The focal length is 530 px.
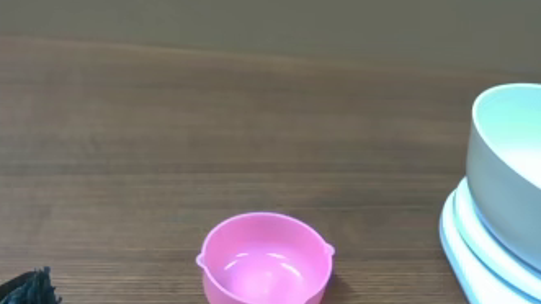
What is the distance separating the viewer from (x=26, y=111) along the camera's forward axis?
46.2 centimetres

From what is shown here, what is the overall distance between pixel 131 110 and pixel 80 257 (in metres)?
0.178

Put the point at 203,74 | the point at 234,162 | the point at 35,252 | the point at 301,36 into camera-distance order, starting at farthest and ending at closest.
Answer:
the point at 301,36
the point at 203,74
the point at 234,162
the point at 35,252

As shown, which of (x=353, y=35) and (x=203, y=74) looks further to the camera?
(x=353, y=35)

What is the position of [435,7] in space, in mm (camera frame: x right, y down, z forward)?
(195, -171, 604)

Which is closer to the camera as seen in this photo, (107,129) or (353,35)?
(107,129)

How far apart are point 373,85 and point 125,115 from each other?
266 mm

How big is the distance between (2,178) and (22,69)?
172mm

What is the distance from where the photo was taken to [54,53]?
1.829 feet

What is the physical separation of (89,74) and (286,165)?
226 millimetres

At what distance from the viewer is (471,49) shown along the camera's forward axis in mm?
641

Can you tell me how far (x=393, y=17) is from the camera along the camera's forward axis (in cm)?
60.7

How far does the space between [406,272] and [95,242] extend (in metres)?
0.200

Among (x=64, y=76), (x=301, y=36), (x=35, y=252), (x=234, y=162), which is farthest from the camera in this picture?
(x=301, y=36)

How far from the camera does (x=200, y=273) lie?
0.333 metres

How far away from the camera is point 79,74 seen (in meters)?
0.524

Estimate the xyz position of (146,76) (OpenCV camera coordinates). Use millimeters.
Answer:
(-124, -77, 541)

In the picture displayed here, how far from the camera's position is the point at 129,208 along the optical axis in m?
0.375

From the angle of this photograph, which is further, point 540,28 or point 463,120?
point 540,28

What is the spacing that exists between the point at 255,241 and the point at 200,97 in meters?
0.216

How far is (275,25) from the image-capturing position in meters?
0.601

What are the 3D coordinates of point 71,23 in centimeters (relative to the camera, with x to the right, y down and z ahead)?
(-21.3, -13.9, 58.1)

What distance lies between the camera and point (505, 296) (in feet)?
1.004
